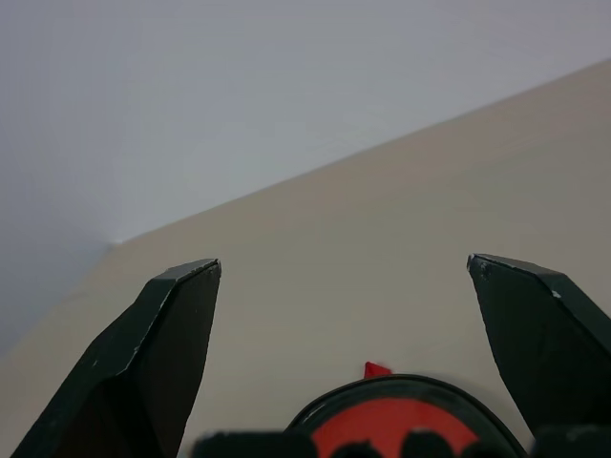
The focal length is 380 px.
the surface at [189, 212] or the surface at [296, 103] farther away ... The surface at [189, 212]
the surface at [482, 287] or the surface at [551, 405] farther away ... The surface at [482, 287]
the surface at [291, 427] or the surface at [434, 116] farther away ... The surface at [434, 116]
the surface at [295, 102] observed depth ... 62 cm
